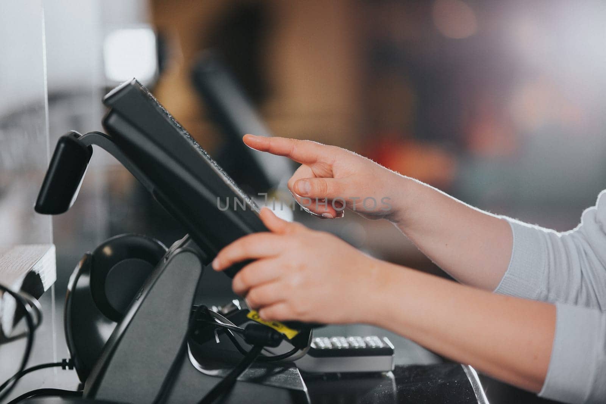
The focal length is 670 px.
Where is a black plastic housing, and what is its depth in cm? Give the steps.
Location: (63, 175)
Edges: (48, 214), (79, 134)
Apparent span = sqrt((79 - 48)^2 + (214 - 134)^2) = 86 px
True span ≈ 7.5 cm
Depth = focal length * true span / apparent span = 670 * 7.5 / 86 = 58.4 cm
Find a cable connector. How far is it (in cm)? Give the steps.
Location: (262, 336)
Edges: (244, 332), (281, 340)
Apparent span = sqrt((281 - 244)^2 + (340 - 332)^2) = 38 px
True span ≈ 3.5 cm
Depth = focal length * true span / apparent span = 670 * 3.5 / 38 = 61.7 cm
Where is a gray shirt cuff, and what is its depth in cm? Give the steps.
Location: (525, 262)
Edges: (520, 297), (529, 225)
Apparent span = sqrt((529 - 520)^2 + (297 - 225)^2) = 73 px
True span ≈ 9.0 cm
Depth = focal length * true span / apparent span = 670 * 9.0 / 73 = 82.6 cm
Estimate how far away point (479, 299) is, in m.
0.561
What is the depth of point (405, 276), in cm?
55.7
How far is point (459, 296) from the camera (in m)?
0.559
